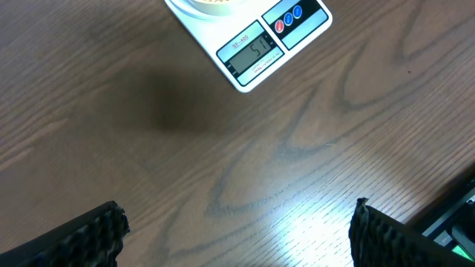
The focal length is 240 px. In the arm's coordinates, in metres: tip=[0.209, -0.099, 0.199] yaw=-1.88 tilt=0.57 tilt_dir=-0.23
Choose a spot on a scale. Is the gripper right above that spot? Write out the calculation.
Scale: pixel (251, 33)
Where the gripper would land: (246, 180)
Gap right in the image ~ 0.005 m
Gap up in the image ~ 0.181 m
Image right, in the arm's axes = (cos(yaw), sin(yaw)) = (cos(-1.88), sin(-1.88)) = (-0.304, -0.953)
Image up, in the arm's axes = (-sin(yaw), cos(yaw)) = (0.953, -0.304)
Move = gap right * image right + gap up * image up = 0.005 * (-0.304, -0.953) + 0.181 * (0.953, -0.304) = (0.171, -0.060) m
Target = tip + move = (0.209, -0.099) + (0.171, -0.060) = (0.380, -0.159) m
Distance to move = sqrt(0.171**2 + (-0.060)**2) = 0.181 m
Lined up (within 0.02 m)? 0.181 >= 0.02, so no
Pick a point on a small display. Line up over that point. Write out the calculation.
Small display: pixel (257, 48)
Where the gripper would land: (246, 180)
Gap right in the image ~ 0.013 m
Gap up in the image ~ 0.163 m
Image right, in the arm's axes = (cos(yaw), sin(yaw)) = (cos(-1.88), sin(-1.88)) = (-0.304, -0.953)
Image up, in the arm's axes = (-sin(yaw), cos(yaw)) = (0.953, -0.304)
Move = gap right * image right + gap up * image up = 0.013 * (-0.304, -0.953) + 0.163 * (0.953, -0.304) = (0.151, -0.062) m
Target = tip + move = (0.209, -0.099) + (0.151, -0.062) = (0.360, -0.161) m
Distance to move = sqrt(0.151**2 + (-0.062)**2) = 0.163 m
Lined up before the move (within 0.02 m)? 0.163 >= 0.02, so no
